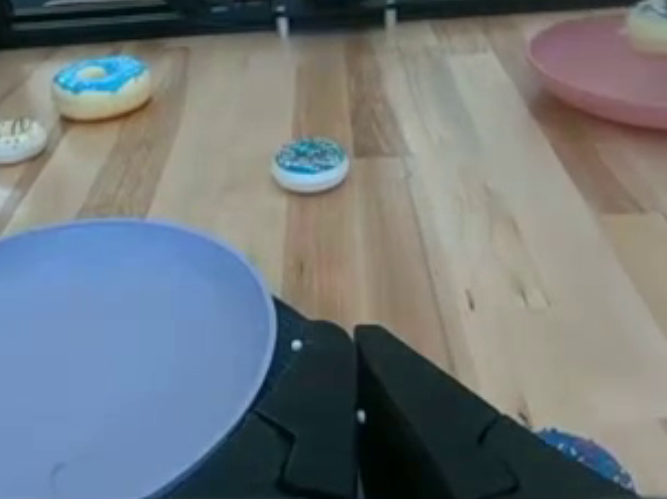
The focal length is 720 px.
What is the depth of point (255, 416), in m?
0.074
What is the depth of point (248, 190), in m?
0.460
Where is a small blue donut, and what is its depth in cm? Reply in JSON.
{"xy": [96, 76], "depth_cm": 58.0}
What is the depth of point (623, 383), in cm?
30.0
